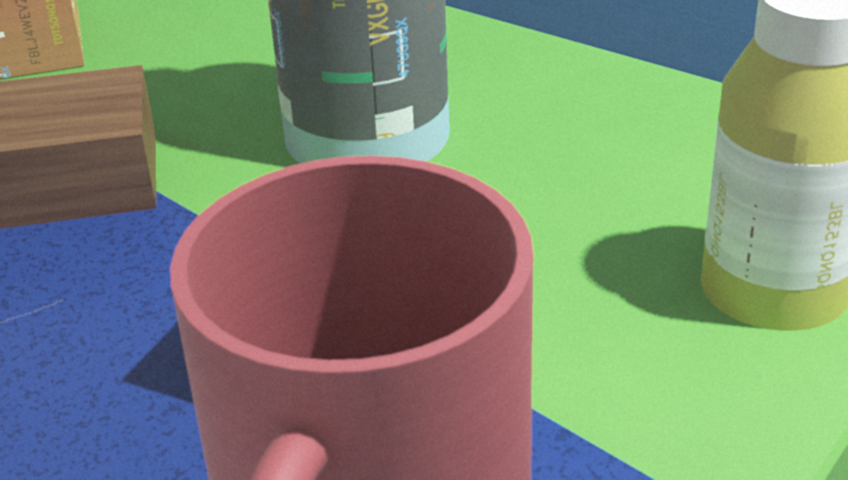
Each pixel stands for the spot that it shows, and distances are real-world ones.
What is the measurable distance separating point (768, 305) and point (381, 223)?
141 millimetres

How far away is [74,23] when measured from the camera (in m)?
0.506

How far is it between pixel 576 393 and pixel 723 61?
349mm

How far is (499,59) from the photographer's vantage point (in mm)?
508

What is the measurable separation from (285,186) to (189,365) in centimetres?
4.6

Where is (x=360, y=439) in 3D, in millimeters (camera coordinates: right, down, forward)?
(-11, 35, 223)

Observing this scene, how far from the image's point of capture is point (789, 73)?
32.9cm

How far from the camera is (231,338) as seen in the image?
0.222 meters

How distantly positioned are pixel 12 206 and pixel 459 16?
8.25 inches

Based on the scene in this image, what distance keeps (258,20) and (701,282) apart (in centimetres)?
24.5

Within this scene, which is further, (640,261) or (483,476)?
(640,261)

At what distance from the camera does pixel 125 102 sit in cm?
43.1

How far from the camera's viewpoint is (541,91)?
48.6 centimetres

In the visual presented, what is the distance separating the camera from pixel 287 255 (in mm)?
274

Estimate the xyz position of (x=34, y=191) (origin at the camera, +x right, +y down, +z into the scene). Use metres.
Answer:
(-0.127, -0.016, 0.419)

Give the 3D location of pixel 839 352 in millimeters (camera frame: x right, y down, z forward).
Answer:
(116, 31, 359)

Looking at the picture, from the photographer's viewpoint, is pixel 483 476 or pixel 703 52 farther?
pixel 703 52

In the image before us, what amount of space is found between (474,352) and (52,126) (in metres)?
0.244

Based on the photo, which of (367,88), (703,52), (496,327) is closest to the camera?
(496,327)

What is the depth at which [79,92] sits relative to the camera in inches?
17.24

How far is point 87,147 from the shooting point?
1.354ft

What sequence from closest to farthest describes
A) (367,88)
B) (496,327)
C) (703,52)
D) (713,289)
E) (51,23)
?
(496,327) < (713,289) < (367,88) < (51,23) < (703,52)
